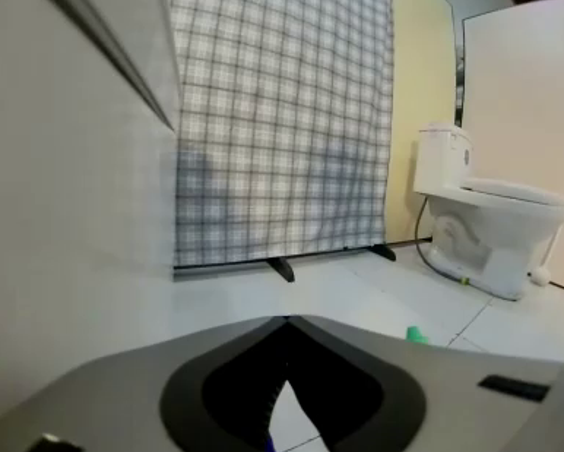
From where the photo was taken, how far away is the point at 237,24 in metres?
0.507

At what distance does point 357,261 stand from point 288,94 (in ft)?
2.383

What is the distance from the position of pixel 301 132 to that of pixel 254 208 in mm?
301

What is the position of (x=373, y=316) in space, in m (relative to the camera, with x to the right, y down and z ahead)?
(0.252, 0.254, 0.571)

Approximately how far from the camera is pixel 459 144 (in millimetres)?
766

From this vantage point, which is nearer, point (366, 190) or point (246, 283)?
point (246, 283)

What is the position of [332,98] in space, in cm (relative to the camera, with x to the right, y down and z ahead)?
(18.5, -46.1, 71.9)

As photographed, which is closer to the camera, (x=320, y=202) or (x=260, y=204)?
(x=260, y=204)

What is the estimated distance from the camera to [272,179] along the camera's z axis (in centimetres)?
70.0

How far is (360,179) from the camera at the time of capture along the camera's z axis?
87.4 centimetres

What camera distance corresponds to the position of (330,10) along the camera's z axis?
2.010ft

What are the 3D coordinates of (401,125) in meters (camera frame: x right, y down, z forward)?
(0.568, -0.472, 0.914)

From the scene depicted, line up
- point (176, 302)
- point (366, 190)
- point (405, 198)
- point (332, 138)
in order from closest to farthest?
point (176, 302)
point (332, 138)
point (366, 190)
point (405, 198)

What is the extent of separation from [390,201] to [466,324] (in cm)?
64.1

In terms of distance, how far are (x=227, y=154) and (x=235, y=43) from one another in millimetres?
345

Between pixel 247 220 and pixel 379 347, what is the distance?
25.32 inches

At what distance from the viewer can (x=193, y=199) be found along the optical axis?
0.607 m

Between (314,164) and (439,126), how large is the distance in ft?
1.913

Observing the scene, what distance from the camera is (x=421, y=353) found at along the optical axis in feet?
0.213

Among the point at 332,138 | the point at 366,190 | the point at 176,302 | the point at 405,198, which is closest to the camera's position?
the point at 176,302

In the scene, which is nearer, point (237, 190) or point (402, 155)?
point (237, 190)

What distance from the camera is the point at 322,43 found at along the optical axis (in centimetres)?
63.9

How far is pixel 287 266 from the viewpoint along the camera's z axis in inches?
29.41
